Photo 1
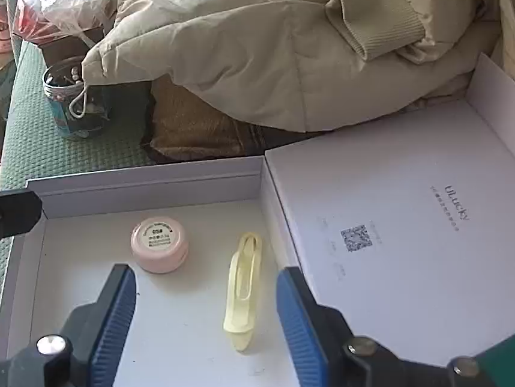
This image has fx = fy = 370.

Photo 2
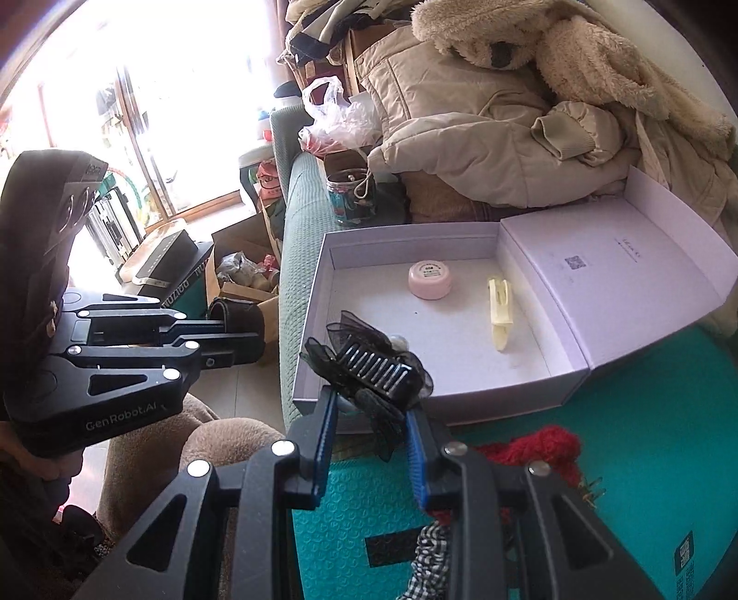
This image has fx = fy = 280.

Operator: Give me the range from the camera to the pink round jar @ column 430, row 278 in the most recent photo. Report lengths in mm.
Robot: Maybe 301 millimetres.
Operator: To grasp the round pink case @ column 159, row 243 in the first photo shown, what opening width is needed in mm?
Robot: Something like 49 millimetres.
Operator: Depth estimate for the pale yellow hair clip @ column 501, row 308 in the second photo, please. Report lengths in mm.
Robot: Approximately 247 millimetres.
